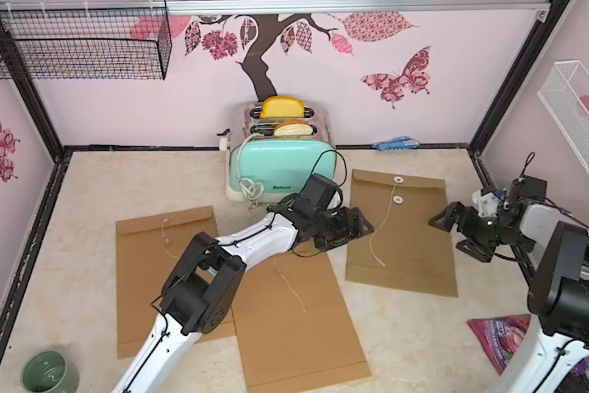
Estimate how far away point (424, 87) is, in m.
1.136
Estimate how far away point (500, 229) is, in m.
0.849
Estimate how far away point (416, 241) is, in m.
1.040
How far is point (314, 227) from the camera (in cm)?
85.2
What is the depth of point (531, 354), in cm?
58.3
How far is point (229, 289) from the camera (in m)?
0.640
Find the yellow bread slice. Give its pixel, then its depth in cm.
(273, 107), 104.4 cm
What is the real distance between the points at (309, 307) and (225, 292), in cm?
35.1
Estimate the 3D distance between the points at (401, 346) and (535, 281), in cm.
36.2
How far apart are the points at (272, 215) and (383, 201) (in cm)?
45.1
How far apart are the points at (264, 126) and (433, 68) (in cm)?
44.8
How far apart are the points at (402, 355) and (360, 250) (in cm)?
24.4
